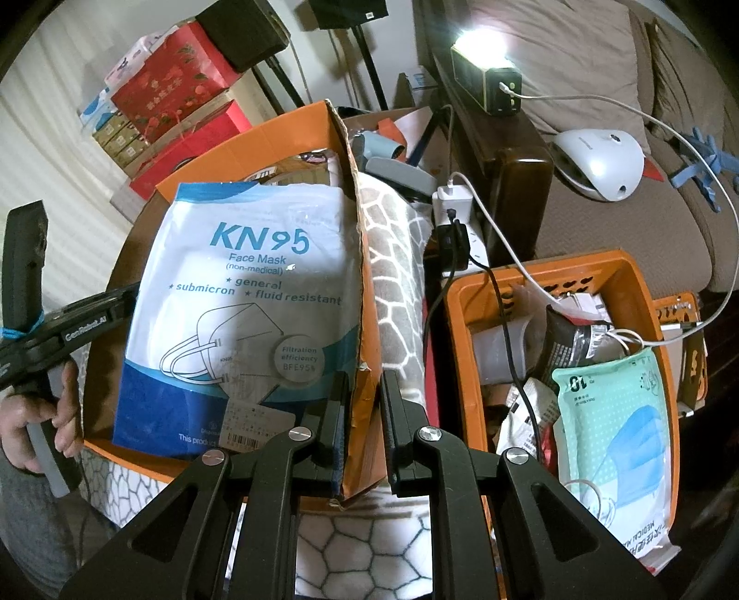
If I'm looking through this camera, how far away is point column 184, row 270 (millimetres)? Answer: Looks like 164mm.
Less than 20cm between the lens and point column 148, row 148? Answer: No.
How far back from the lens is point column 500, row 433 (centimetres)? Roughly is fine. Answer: 21cm, roughly.
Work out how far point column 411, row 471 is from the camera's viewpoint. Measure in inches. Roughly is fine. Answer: Its depth is about 3in.
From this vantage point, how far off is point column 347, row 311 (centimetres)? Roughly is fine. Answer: Around 18cm.
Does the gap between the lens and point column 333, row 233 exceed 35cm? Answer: No.
